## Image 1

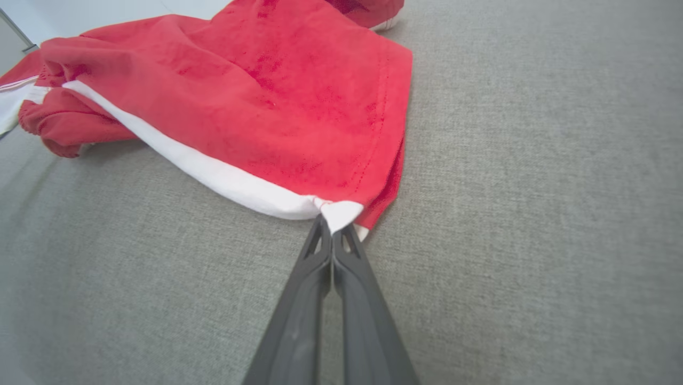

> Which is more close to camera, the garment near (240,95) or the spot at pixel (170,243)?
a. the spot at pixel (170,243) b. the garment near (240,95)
a
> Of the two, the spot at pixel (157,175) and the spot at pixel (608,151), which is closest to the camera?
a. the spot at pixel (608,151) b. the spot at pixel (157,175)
a
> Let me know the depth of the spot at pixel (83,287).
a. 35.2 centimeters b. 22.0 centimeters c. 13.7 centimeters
c
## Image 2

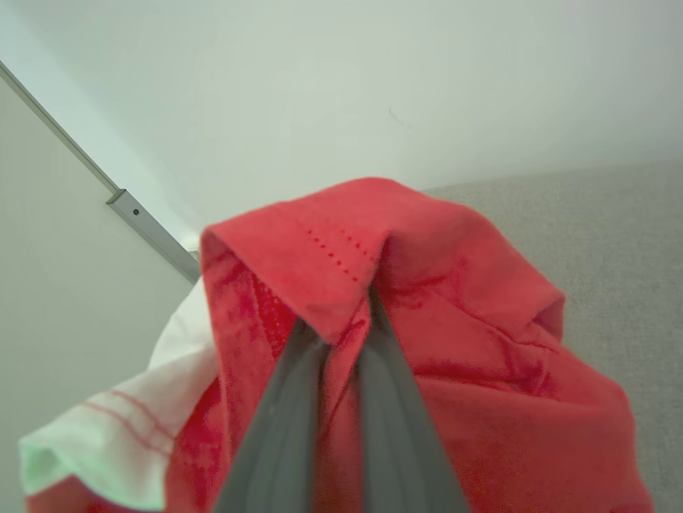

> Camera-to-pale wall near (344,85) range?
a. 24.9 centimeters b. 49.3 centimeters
b
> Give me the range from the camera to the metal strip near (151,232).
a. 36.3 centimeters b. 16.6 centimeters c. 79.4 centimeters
c
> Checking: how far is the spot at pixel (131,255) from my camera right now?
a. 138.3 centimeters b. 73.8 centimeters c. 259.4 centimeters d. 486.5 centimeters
b
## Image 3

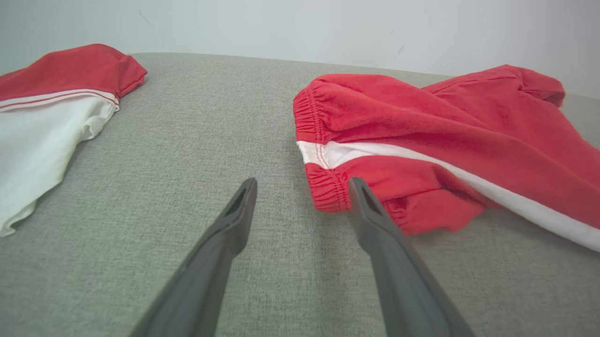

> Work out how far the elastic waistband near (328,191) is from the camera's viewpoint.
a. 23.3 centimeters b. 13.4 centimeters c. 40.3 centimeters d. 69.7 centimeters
b
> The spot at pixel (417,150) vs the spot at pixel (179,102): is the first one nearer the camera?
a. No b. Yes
b
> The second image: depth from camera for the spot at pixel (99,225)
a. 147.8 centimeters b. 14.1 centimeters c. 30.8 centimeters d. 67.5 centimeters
d
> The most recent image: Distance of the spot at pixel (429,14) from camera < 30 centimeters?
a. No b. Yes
a
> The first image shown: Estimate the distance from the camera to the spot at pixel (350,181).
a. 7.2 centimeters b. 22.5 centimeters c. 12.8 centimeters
c
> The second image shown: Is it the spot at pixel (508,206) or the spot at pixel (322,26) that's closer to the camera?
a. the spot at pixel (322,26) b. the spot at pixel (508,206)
b
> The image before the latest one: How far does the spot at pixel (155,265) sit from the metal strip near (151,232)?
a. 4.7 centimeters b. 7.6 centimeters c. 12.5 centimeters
b
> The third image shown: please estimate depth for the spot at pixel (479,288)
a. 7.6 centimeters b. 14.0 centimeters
b
